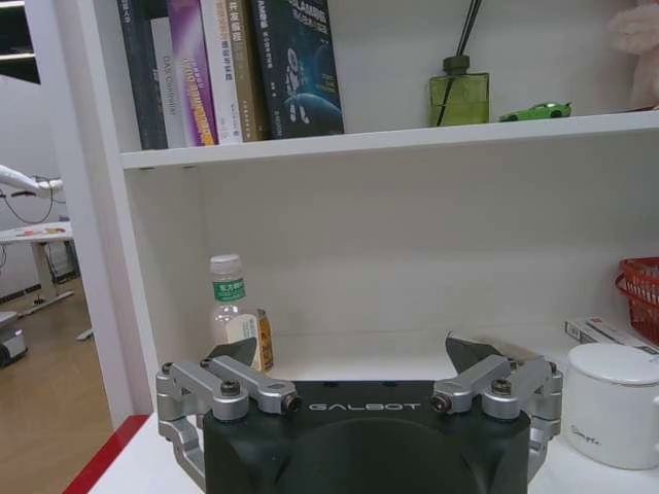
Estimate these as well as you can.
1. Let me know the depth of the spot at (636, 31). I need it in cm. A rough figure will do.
About 54 centimeters.
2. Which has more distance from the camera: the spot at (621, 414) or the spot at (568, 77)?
The spot at (568, 77).
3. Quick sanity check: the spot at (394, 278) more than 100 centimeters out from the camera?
No.
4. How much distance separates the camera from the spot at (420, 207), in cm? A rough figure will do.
About 71 centimeters.
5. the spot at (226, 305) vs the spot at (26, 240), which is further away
The spot at (26, 240).
